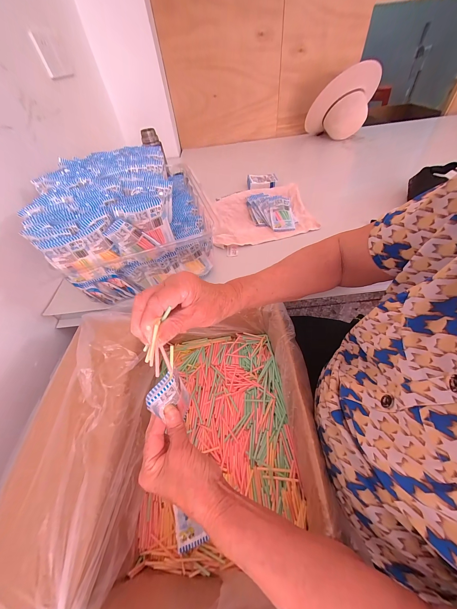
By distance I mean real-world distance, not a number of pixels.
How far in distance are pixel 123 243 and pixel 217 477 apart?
38.1 centimetres

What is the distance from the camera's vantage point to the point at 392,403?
24.3 centimetres

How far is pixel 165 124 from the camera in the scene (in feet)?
3.845

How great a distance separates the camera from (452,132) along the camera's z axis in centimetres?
119.5

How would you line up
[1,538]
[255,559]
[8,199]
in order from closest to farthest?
[255,559] < [1,538] < [8,199]

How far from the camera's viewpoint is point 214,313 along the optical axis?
0.261 m

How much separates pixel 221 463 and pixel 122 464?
18.2 centimetres

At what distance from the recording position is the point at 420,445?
200 millimetres

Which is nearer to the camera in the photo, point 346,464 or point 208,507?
point 208,507

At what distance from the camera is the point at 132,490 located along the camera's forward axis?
1.002ft

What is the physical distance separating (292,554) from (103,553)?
21.4cm

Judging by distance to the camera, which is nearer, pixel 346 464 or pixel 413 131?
pixel 346 464

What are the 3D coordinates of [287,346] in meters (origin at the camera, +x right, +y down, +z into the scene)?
(0.102, 0.072, 0.385)

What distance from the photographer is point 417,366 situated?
0.223 metres

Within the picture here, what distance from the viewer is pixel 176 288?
237 millimetres

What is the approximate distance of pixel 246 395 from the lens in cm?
45.5

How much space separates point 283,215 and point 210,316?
49.4 cm

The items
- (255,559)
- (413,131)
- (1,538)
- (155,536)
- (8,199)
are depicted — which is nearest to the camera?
(255,559)

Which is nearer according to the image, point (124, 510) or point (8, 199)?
point (124, 510)

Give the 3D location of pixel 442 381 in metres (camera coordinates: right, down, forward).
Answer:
(0.194, 0.070, 0.203)

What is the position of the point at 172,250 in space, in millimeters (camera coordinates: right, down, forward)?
(-110, -106, 440)

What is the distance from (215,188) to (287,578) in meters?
1.595
